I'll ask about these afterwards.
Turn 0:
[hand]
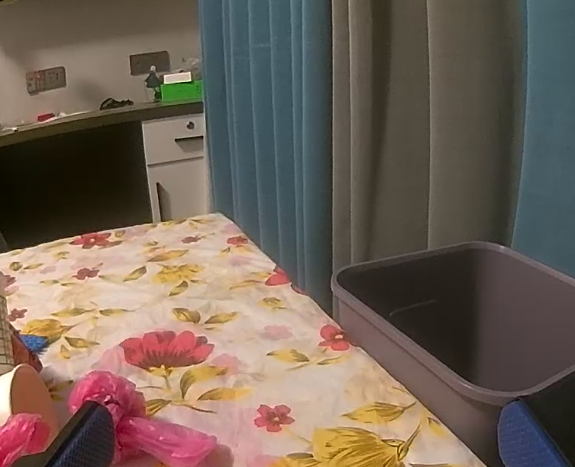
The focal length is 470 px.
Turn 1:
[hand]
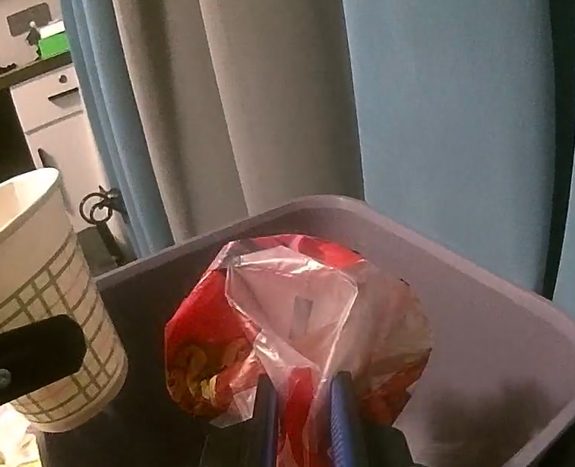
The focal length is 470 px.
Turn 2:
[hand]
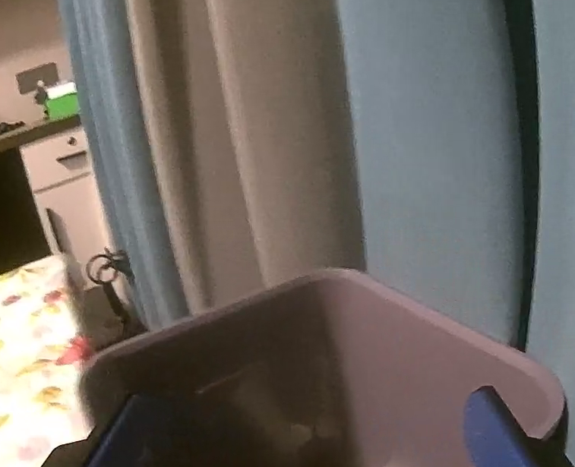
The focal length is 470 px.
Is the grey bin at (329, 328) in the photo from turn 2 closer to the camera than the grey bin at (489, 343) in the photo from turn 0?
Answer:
yes
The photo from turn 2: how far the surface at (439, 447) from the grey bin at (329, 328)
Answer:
~0.137 metres
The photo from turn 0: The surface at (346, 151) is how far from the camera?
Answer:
~0.679 metres
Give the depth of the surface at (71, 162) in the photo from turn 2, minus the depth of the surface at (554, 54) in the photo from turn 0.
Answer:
0.921 metres
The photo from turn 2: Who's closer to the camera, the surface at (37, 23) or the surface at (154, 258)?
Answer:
the surface at (154, 258)
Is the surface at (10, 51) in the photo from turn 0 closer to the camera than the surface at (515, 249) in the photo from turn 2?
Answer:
no
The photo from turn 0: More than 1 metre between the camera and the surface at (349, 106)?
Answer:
no
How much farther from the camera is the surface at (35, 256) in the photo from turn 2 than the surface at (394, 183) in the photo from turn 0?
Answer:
0.776 metres
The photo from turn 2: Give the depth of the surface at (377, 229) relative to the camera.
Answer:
~0.344 metres
